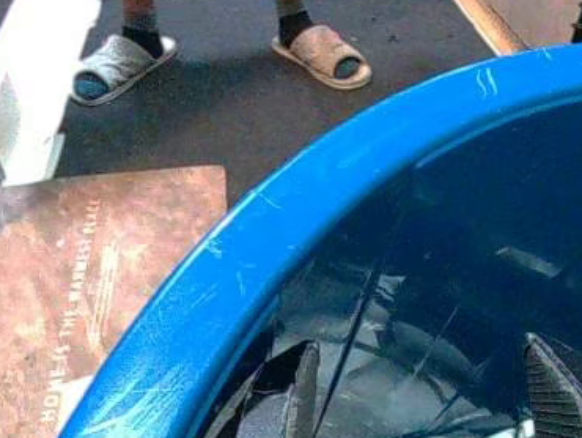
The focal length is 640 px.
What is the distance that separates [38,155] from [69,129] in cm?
8.2

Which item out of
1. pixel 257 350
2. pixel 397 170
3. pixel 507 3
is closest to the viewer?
pixel 257 350

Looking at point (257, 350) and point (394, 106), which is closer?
point (257, 350)

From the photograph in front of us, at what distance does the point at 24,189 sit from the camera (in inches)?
42.07

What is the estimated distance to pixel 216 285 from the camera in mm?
99

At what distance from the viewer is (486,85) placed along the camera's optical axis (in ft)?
0.444

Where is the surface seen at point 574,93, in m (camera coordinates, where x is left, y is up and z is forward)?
(-0.061, 0.027, 0.138)

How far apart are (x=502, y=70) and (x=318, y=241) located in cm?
6.4

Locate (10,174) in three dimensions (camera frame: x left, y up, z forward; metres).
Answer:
(0.458, 0.070, 1.103)

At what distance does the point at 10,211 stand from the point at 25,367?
0.313 meters

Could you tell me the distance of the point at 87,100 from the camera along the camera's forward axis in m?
1.257

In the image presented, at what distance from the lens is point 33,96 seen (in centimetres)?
129.6

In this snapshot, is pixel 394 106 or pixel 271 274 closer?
pixel 271 274

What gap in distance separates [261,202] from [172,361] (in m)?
0.035

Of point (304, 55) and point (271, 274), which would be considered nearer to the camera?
point (271, 274)

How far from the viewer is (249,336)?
93mm

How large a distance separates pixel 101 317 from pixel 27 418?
0.508 feet

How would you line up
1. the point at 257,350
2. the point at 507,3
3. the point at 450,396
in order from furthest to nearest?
the point at 507,3 > the point at 450,396 > the point at 257,350

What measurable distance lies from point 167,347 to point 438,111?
0.073 meters

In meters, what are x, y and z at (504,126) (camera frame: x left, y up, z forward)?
(-0.044, 0.019, 0.133)

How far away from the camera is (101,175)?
1083mm

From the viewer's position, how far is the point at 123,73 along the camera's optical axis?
4.197 feet

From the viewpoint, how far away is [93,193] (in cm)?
105.0
